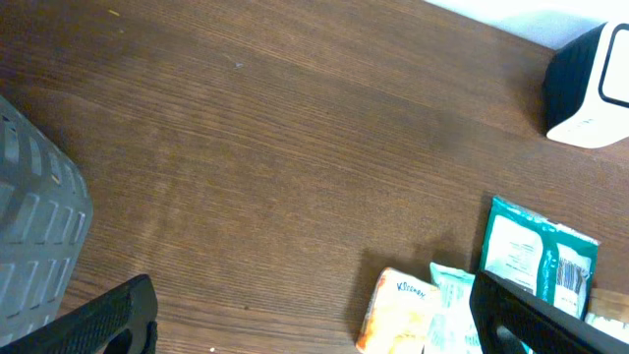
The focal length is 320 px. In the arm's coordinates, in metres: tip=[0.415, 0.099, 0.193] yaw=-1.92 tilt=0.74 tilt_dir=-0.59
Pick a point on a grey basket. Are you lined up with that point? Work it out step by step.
Grey basket: at (46, 210)
Where the gripper would land if lowered straight down: (265, 271)
Gap right in the image ≈ -0.136 m
Gap up in the image ≈ 0.035 m
Image right, in the arm's axes = (cos(yaw), sin(yaw)) = (cos(-1.92), sin(-1.92)) = (-0.342, -0.940)
Image up, in the arm's axes = (-sin(yaw), cos(yaw)) = (0.940, -0.342)
Move = gap right × image right + gap up × image up = -0.136 × (-0.342, -0.940) + 0.035 × (0.940, -0.342) = (0.079, 0.116) m
New position = tip + move = (0.415, 0.099) + (0.079, 0.116) = (0.494, 0.215) m
Distance to move = √(0.079² + 0.116²) = 0.140 m
Lined up (within 0.02 m)? 0.140 ≥ 0.02, so no
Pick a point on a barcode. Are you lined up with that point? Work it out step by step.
Barcode: at (571, 273)
Where the gripper would land if lowered straight down: (265, 271)
Gap right in the image ≈ 0.327 m
Gap up in the image ≈ -0.001 m
Image right, in the arm's axes = (cos(yaw), sin(yaw)) = (cos(-1.92), sin(-1.92)) = (-0.342, -0.940)
Image up, in the arm's axes = (-sin(yaw), cos(yaw)) = (0.940, -0.342)
Move = gap right × image right + gap up × image up = 0.327 × (-0.342, -0.940) + (-0.001) × (0.940, -0.342) = (-0.113, -0.307) m
New position = tip + move = (0.415, 0.099) + (-0.113, -0.307) = (0.302, -0.208) m
Distance to move = √((-0.113)² + (-0.307)²) = 0.327 m
Lined up (within 0.02 m)? 0.327 ≥ 0.02, so no
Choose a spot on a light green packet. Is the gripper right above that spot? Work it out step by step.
Light green packet: at (538, 254)
Where the gripper would land if lowered straight down: (265, 271)
Gap right in the image ≈ 0.290 m
Gap up in the image ≈ 0.019 m
Image right, in the arm's axes = (cos(yaw), sin(yaw)) = (cos(-1.92), sin(-1.92)) = (-0.342, -0.940)
Image up, in the arm's axes = (-sin(yaw), cos(yaw)) = (0.940, -0.342)
Move = gap right × image right + gap up × image up = 0.290 × (-0.342, -0.940) + 0.019 × (0.940, -0.342) = (-0.081, -0.279) m
New position = tip + move = (0.415, 0.099) + (-0.081, -0.279) = (0.334, -0.180) m
Distance to move = √((-0.081)² + (-0.279)²) = 0.291 m
Lined up (within 0.02 m)? 0.291 ≥ 0.02, so no
